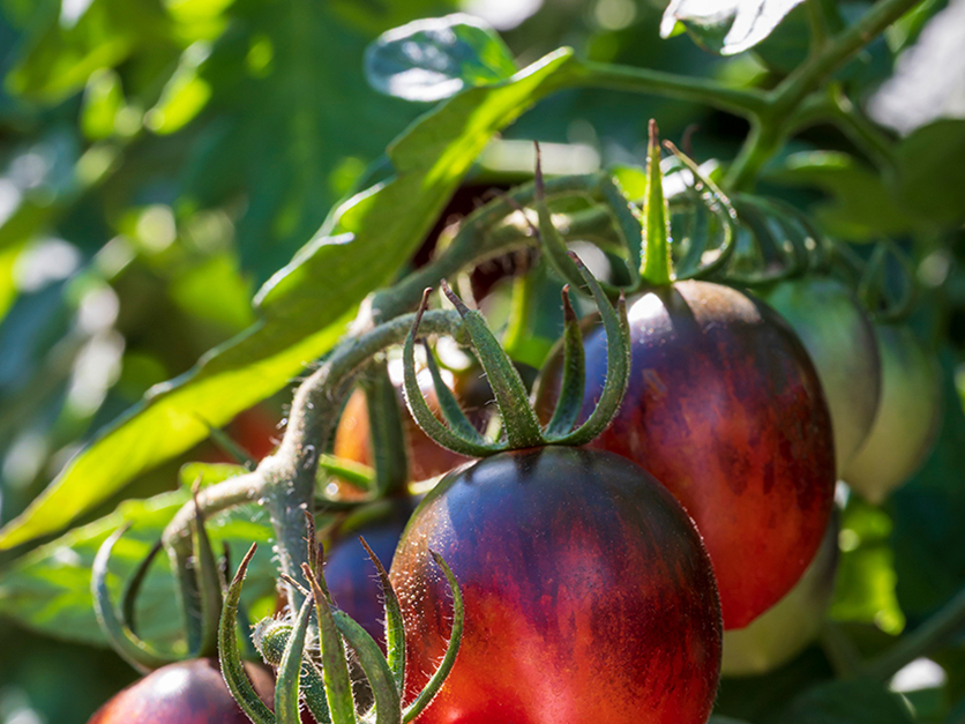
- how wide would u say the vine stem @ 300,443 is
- 0.005 meters
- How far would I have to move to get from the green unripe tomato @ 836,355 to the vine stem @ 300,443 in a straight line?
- 0.074 meters
